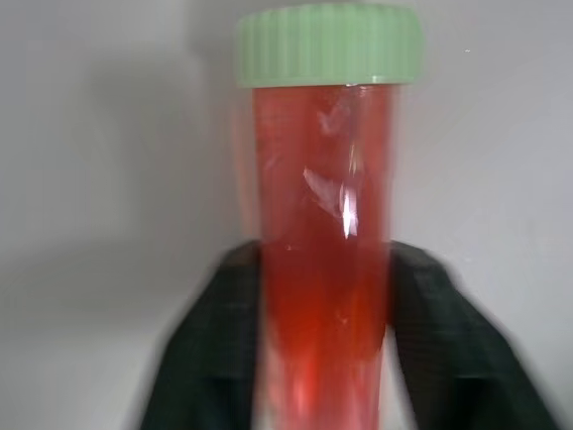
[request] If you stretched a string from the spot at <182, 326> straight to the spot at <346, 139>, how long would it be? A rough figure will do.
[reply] 2 inches
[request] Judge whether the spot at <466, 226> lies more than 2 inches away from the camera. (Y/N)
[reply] Y
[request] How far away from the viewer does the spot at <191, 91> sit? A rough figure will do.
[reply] 4 inches
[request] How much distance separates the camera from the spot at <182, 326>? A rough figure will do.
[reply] 3 inches
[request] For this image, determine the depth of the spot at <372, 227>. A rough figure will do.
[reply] 3 inches
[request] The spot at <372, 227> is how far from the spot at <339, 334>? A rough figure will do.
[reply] 1 inch
